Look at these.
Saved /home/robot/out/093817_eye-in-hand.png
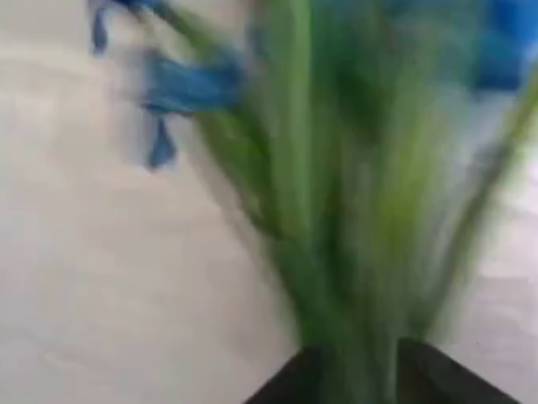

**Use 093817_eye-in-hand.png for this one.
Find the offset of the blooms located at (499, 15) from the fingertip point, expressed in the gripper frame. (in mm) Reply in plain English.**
The fingertips need to go 47 mm right, 73 mm up and 89 mm forward.

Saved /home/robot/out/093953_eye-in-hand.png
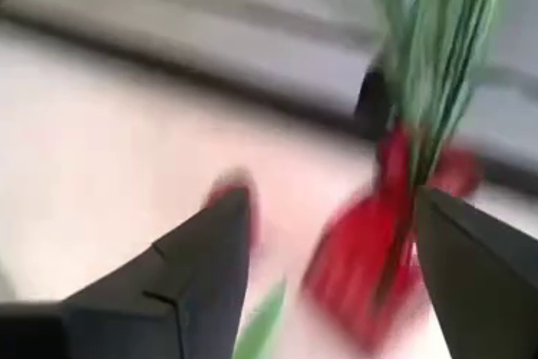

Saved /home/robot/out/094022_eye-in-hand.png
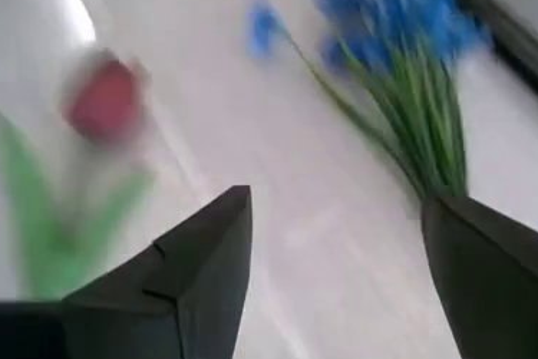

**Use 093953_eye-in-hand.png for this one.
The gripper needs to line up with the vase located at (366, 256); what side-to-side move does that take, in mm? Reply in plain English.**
Maybe 25 mm right.

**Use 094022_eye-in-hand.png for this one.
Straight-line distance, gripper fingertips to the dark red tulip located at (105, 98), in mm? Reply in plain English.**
167 mm, roughly.

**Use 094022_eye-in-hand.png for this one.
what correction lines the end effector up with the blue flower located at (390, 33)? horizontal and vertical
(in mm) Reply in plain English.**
The offset is 52 mm right and 10 mm up.

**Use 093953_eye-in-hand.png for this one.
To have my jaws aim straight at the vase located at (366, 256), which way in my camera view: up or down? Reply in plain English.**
Down, in its own frame.

